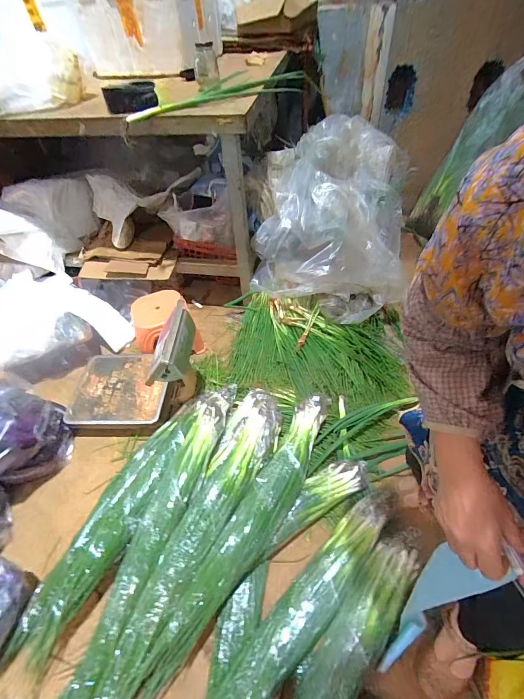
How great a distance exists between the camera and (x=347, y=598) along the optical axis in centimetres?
77.5

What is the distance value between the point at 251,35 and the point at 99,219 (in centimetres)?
104.0

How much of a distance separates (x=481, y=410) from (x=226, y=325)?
119.0 centimetres

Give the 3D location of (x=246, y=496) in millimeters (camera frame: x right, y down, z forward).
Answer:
(-41, 380, 859)

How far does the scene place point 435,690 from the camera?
2.308 feet

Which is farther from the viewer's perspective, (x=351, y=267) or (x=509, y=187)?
(x=351, y=267)

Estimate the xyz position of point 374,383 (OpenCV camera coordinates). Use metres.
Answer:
(0.407, 0.122, 1.195)

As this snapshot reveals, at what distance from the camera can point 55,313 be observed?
139.1cm

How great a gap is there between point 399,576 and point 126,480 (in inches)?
29.97

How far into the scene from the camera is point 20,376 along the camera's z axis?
1267 mm

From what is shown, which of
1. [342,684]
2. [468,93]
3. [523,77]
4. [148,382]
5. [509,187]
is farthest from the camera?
[468,93]

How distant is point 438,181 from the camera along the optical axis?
1588mm

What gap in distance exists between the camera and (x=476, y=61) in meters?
1.606

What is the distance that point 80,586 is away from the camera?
794 millimetres

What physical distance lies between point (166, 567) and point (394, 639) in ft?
1.756

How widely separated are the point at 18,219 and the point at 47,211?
120 mm

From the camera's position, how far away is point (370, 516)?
0.881 meters

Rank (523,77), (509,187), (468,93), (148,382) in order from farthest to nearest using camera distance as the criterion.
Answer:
(468,93) → (523,77) → (148,382) → (509,187)

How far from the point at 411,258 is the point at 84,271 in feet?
4.946

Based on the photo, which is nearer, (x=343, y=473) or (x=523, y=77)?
(x=343, y=473)

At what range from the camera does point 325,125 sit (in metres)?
1.333

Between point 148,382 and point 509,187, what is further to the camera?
point 148,382

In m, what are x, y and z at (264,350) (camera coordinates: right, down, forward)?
(0.010, 0.004, 1.203)
